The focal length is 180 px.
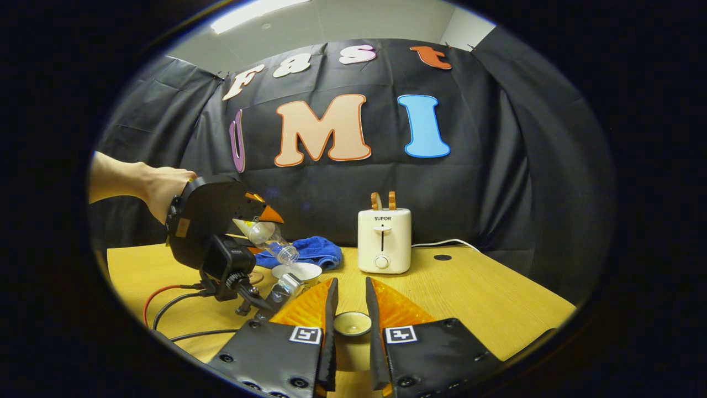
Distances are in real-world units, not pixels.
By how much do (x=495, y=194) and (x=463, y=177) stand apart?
152 mm

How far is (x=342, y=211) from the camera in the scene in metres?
0.649

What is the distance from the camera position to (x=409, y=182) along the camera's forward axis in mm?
584

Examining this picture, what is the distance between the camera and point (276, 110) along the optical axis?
64.0cm

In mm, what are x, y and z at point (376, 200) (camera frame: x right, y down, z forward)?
(61, -10, 481)

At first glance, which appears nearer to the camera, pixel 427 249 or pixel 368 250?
pixel 368 250

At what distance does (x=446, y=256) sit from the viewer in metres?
0.477

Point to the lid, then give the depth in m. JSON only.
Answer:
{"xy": [352, 324], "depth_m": 0.089}

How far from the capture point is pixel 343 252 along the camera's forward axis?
1.973ft

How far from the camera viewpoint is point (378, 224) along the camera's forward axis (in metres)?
0.384

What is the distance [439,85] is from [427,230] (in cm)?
68.7

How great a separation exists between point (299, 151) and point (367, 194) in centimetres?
32.6

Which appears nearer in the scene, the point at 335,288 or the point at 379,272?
the point at 335,288

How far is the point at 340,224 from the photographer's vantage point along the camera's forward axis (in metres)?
0.664

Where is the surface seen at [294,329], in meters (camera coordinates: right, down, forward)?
(-0.028, 0.068, 0.059)

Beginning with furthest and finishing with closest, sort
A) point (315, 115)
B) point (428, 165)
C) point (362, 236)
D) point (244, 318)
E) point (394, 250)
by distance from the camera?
point (315, 115)
point (428, 165)
point (362, 236)
point (394, 250)
point (244, 318)

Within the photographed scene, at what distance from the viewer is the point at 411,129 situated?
562mm

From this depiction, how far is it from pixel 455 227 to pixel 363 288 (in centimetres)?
43.3
